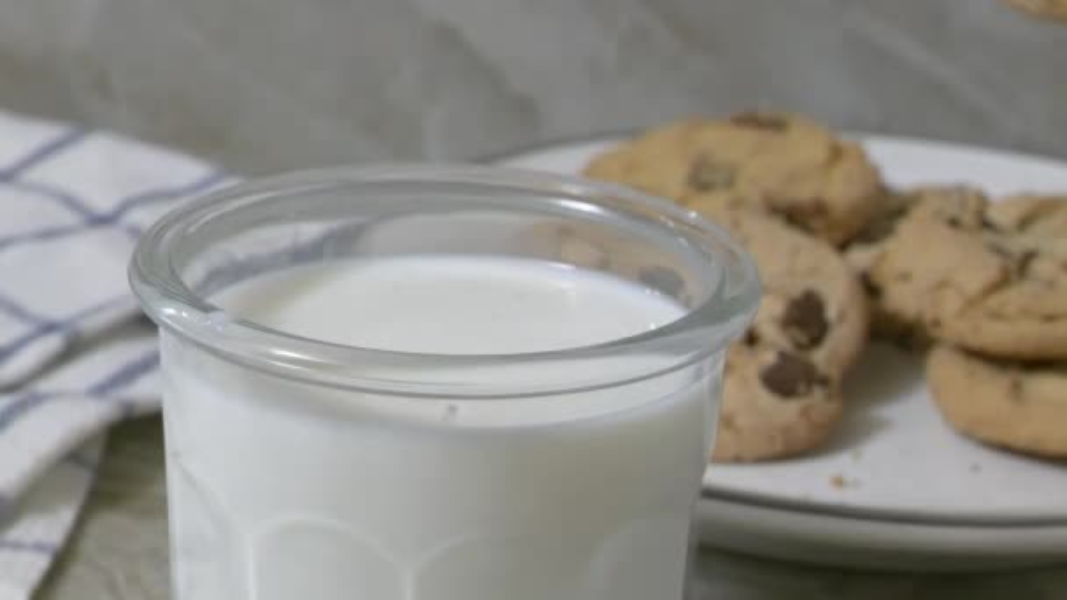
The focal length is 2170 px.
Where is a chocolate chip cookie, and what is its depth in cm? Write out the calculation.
Pixel: (753, 169)
Edge pixels: (595, 158), (880, 186)
Apparent size = √((880 − 595)² + (186 − 158)²) = 286 px
Actual size ≈ 5.6 cm
Distance from the camera = focal length × actual size ÷ apparent size = 2170 × 5.6 ÷ 286 = 42.5 cm
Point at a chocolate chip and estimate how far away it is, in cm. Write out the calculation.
Pixel: (790, 376)
Edge pixels: (760, 374), (825, 378)
Apparent size = √((825 − 760)² + (378 − 374)²) = 65 px
Actual size ≈ 1.1 cm
Distance from the camera = focal length × actual size ÷ apparent size = 2170 × 1.1 ÷ 65 = 36.7 cm
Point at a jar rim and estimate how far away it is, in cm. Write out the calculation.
Pixel: (399, 365)
Edge pixels: (130, 281), (757, 302)
Apparent size = √((757 − 130)² + (302 − 281)²) = 627 px
Actual size ≈ 7.9 cm
Distance from the camera = focal length × actual size ÷ apparent size = 2170 × 7.9 ÷ 627 = 27.3 cm
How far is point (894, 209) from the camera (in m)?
0.426
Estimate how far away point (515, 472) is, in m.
0.270
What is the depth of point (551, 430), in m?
0.269
